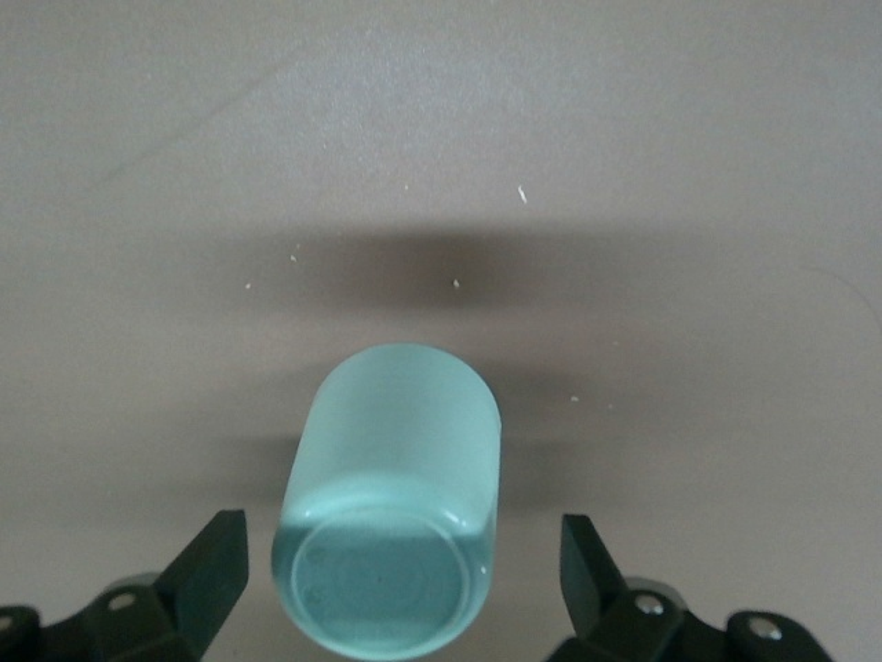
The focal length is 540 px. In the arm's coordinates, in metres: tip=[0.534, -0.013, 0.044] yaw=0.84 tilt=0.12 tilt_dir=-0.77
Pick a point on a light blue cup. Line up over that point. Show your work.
Light blue cup: at (383, 541)
Where the gripper would land: (409, 527)
Offset right in the picture ≈ -0.003 m
Offset up in the picture ≈ 0.019 m (measured parallel to the ground, though from here the point appears below the landing spot)
Picture right, in the arm's axes = (cos(yaw), sin(yaw)) = (cos(0.84), sin(0.84)) = (0.667, 0.745)
Picture up, in the arm's axes = (-sin(yaw), cos(yaw)) = (-0.745, 0.667)
Move = offset right × picture right + offset up × picture up = -0.003 × (0.667, 0.745) + 0.019 × (-0.745, 0.667) = (-0.016, 0.010) m
New position = tip + move = (0.534, -0.013) + (-0.016, 0.010) = (0.518, -0.003) m
Distance to move = √((-0.016)² + 0.010²) = 0.019 m
Lined up already (within 0.02 m)? 0.019 < 0.02, so yes
